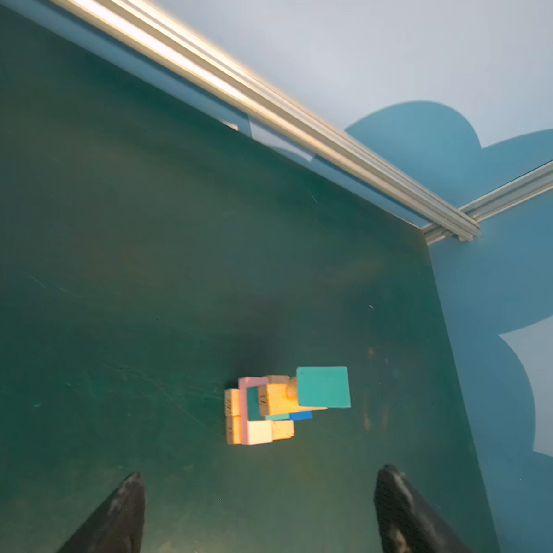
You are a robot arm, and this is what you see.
(1) In this view, is the pink bar located to the right of the fingertips?
Solution: no
(2) Tell me the move, in the camera's own directions (left/right, up/down, forward/back), that brings the teal cube at column 323, row 383 to where the pink bar at column 243, row 396 is.
Solution: left 6.8cm, down 2.7cm and forward 6.0cm
